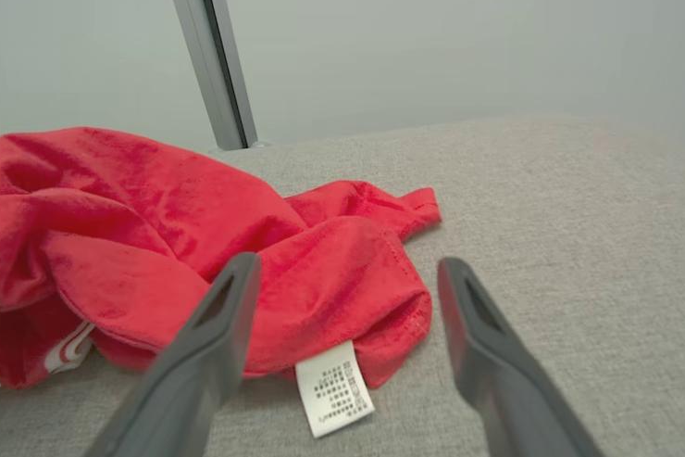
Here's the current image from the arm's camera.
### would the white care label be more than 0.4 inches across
Yes.

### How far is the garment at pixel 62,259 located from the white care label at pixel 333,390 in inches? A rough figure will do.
Approximately 4 inches.

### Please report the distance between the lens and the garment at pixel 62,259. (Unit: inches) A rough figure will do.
Approximately 7 inches.

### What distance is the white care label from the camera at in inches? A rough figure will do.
Approximately 7 inches.

